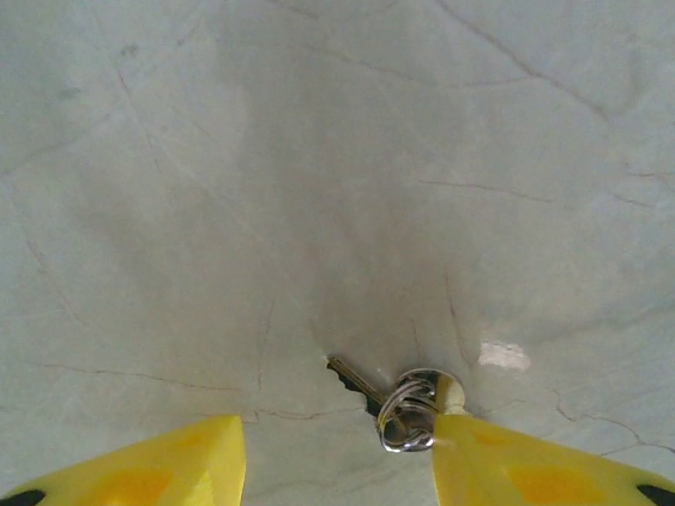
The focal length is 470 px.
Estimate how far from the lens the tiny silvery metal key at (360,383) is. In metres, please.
0.096 m.
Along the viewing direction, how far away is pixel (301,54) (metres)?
0.073 m or so.
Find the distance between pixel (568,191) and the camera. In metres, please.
Its depth is about 0.084 m.
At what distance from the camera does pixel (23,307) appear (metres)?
Close to 0.086 m.
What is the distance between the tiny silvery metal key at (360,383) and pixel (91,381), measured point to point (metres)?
Roughly 0.054 m in a straight line.
